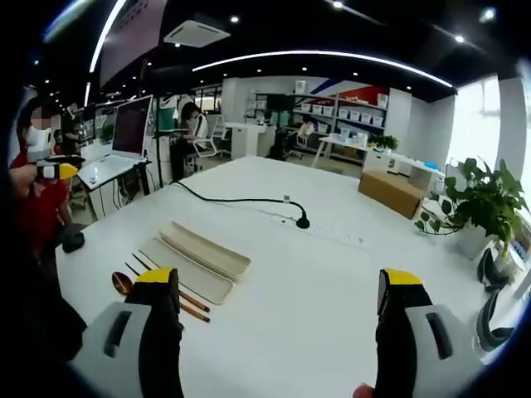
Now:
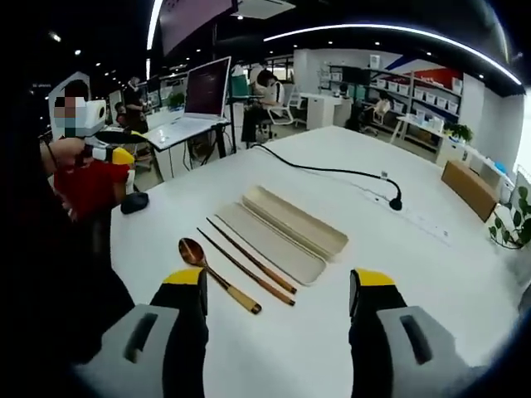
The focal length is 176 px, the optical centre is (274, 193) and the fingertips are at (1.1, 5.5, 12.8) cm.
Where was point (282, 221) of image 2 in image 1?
[193, 252]
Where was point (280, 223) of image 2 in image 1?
[191, 253]
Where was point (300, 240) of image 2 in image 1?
[210, 267]
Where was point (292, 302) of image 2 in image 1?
[207, 319]
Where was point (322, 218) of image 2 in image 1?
[227, 246]
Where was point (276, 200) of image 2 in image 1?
[187, 233]
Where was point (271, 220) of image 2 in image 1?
[184, 252]
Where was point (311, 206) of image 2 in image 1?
[219, 235]
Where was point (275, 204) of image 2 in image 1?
[187, 236]
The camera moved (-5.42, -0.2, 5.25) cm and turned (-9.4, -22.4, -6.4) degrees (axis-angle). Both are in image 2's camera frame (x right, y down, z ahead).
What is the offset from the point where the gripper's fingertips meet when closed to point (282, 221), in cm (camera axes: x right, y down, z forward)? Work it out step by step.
In image 1: (193, 252)
Lens distortion: too large to triangulate
Depth ≈ 32.2 cm
Right of the camera = (x - centre x) * depth / focal length = (282 - 274) * 32.2 / 176 = 1.5 cm
Down from the camera = (y - centre y) * depth / focal length = (221 - 193) * 32.2 / 176 = 5.1 cm
Offset = (right, down, depth) - fingertips = (1.5, 5.1, 32.2) - (1.1, 5.5, 12.8) = (0.4, -0.4, 19.4) cm
Is that point where the fingertips would close? no
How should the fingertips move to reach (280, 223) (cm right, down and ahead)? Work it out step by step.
In image 1: (191, 253)
Lens distortion: too large to triangulate
Depth ≈ 32.1 cm
Right of the camera = (x - centre x) * depth / focal length = (280 - 274) * 32.1 / 176 = 1.1 cm
Down from the camera = (y - centre y) * depth / focal length = (223 - 193) * 32.1 / 176 = 5.5 cm
Offset = (right, down, depth) - fingertips = (1.1, 5.5, 32.1) - (1.1, 5.5, 12.8) = (0.0, 0.0, 19.3) cm
Is that point where the fingertips would close? no
